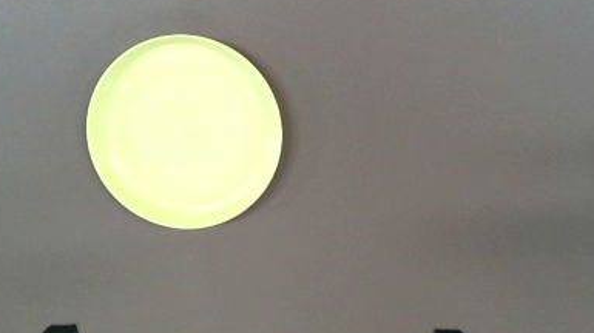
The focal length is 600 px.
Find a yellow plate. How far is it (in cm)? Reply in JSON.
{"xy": [182, 125], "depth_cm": 56.5}
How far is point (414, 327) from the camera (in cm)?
58.7
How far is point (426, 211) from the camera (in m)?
0.57
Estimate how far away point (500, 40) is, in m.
0.54
